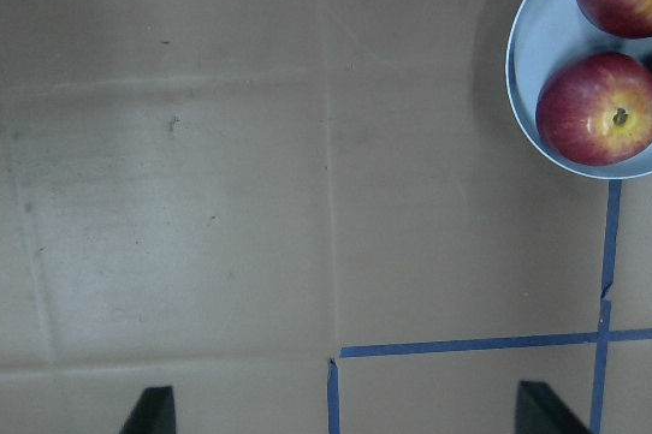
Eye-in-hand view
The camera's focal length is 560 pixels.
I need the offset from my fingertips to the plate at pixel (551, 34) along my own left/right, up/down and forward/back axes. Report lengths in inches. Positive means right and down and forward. 6.8, -6.0, 10.9
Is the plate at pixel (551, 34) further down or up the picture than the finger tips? up
